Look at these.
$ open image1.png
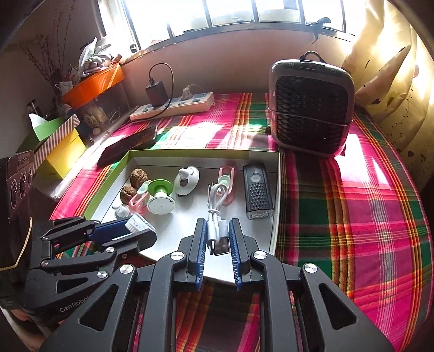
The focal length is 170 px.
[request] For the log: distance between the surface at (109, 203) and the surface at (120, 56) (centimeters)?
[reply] 55.4
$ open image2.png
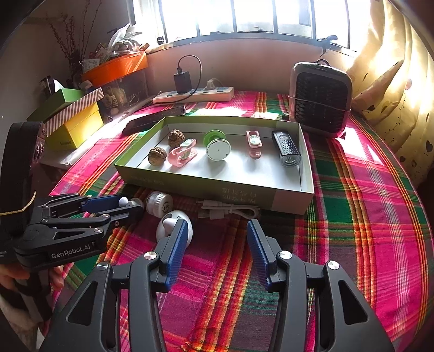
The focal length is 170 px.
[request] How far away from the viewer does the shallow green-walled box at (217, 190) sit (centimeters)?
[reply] 16.4
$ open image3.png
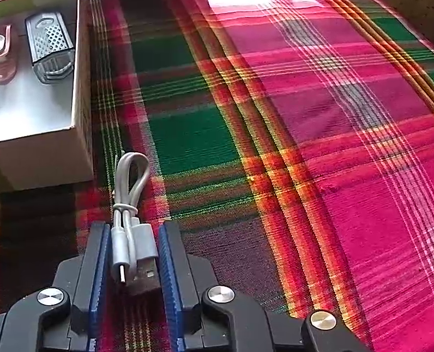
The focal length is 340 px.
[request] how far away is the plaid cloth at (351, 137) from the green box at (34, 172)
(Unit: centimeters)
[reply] 15.5
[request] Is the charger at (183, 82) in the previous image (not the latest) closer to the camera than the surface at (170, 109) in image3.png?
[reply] No.
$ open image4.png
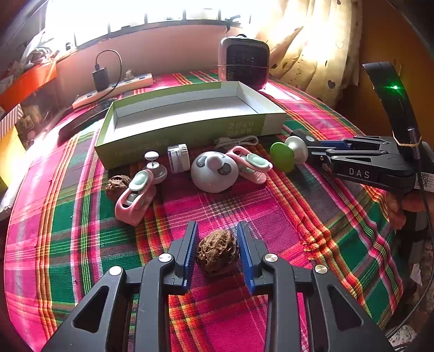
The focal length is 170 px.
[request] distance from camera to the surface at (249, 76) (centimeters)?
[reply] 31.2
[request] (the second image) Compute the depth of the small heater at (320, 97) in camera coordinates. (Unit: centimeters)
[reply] 21.3
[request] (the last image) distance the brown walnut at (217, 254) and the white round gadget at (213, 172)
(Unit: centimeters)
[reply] 7.6
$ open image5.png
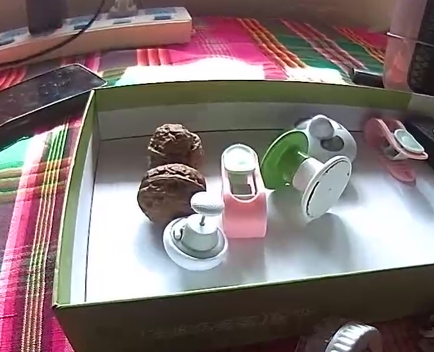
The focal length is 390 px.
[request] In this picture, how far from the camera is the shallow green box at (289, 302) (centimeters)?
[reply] 11.5
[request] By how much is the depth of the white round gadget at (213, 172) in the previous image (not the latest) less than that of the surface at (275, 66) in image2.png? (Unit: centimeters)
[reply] 29.4
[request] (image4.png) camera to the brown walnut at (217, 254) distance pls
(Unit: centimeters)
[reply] 9.1
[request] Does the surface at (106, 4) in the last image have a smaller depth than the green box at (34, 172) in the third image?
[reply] No.
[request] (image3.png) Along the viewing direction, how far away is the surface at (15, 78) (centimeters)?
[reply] 17.7
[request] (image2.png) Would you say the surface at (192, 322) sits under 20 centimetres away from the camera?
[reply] Yes.
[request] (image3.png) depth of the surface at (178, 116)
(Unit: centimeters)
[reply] 16.8
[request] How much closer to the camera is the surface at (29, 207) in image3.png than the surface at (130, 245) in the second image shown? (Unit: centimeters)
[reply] 2.2
